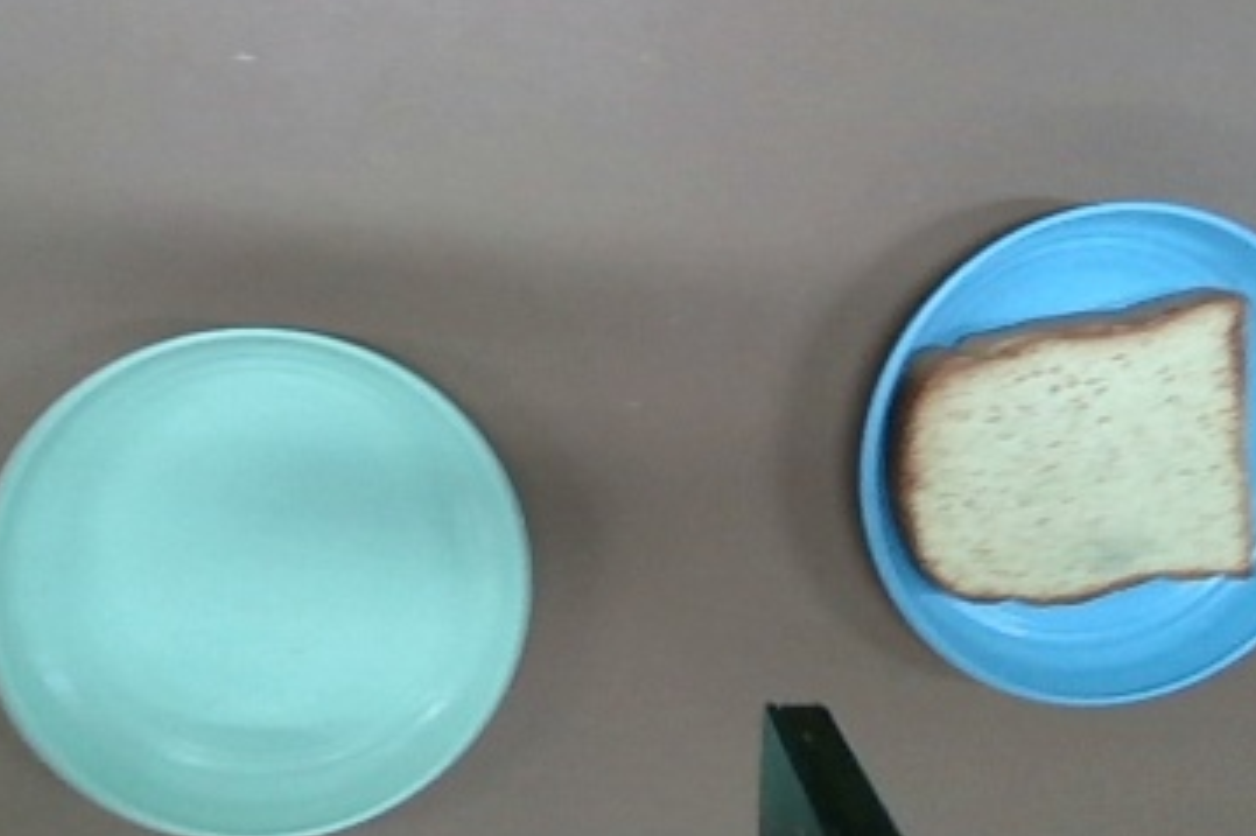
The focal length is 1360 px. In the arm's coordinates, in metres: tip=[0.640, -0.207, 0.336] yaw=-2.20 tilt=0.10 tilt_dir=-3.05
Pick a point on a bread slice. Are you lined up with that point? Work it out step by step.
Bread slice: pixel (1075, 449)
Spot straight below the gripper: (361, 237)
Error right in the picture ≈ 0.268 m
Error up in the picture ≈ -0.087 m
Picture right, in the arm's axes = (cos(yaw), sin(yaw)) = (cos(-2.20), sin(-2.20)) = (-0.589, -0.808)
Picture up, in the arm's axes = (-sin(yaw), cos(yaw)) = (0.808, -0.589)
Move = error right · picture right + error up · picture up = 0.268 · (-0.589, -0.808) + (-0.087) · (0.808, -0.589) = (-0.228, -0.165) m
Target = tip + move = (0.640, -0.207) + (-0.228, -0.165) = (0.412, -0.372) m
Length of the move = √((-0.228)² + (-0.165)²) = 0.281 m
Lined up (within 0.02 m)? 0.281 ≥ 0.02, so no
